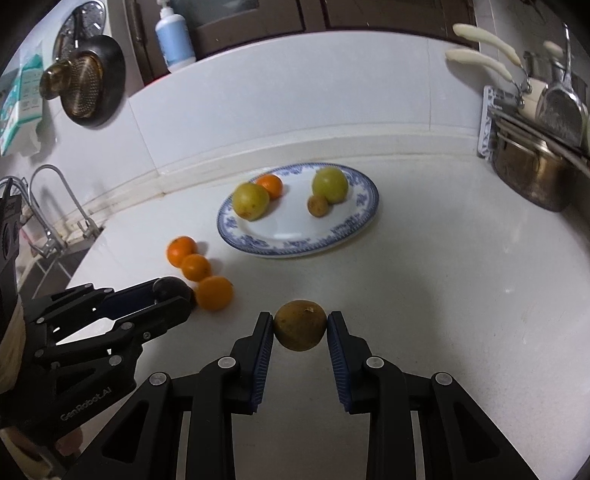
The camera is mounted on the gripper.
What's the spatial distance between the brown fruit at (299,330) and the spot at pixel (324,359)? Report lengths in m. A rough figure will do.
~0.08 metres
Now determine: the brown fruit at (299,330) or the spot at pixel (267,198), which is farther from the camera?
the spot at pixel (267,198)
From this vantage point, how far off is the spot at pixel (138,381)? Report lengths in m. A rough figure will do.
It's roughly 0.16 metres from the lens.
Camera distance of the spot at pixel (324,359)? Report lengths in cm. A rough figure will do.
16 centimetres.
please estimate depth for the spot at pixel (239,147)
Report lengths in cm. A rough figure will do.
42 centimetres or so.
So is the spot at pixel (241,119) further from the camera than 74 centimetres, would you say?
nope
